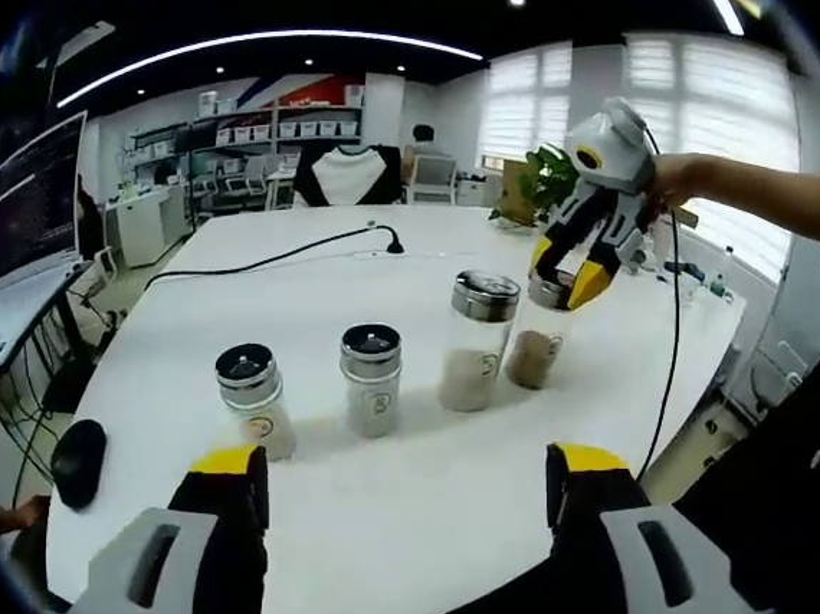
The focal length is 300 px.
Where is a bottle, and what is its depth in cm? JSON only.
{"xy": [484, 298], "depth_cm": 21.7}
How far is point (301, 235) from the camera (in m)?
0.73
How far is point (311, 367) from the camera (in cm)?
31.0
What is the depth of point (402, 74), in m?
4.04
